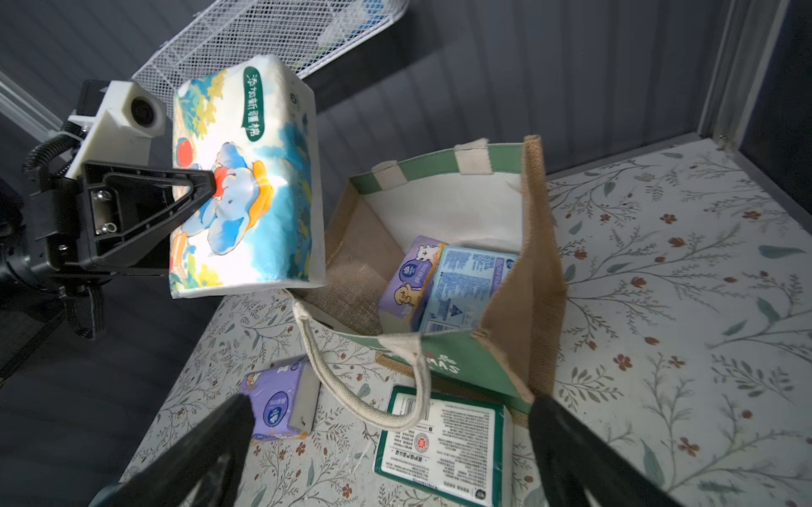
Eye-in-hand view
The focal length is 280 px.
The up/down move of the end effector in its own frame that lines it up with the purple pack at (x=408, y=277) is 0.119 m down.
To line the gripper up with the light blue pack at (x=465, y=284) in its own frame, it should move 0.081 m to the right and 0.094 m down.
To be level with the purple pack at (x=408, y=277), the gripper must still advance 0.272 m.
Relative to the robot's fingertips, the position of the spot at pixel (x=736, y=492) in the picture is lower.
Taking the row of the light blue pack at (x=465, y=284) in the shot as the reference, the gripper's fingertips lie below it.
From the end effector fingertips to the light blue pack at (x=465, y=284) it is 0.250 m.
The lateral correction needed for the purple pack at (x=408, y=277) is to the right.
